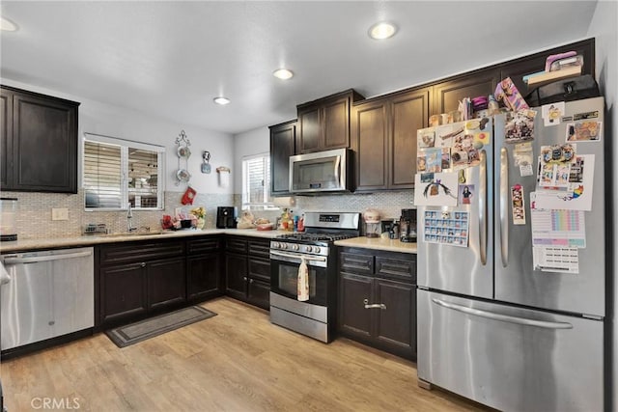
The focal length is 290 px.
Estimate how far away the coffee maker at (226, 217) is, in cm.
432.8
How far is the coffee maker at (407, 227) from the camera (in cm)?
261.3
